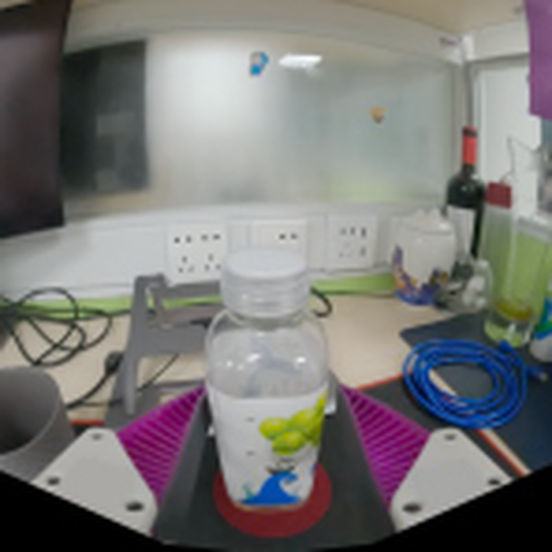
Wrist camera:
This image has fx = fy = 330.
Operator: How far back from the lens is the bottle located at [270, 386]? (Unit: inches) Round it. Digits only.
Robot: 5
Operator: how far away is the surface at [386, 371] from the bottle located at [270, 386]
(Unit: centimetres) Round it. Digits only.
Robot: 27
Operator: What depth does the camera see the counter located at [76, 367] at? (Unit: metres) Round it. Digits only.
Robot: 0.33
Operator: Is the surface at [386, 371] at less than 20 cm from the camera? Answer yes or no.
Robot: No
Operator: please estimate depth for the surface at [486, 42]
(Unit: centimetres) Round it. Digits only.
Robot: 38
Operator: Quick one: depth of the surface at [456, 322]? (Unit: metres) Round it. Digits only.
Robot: 0.43
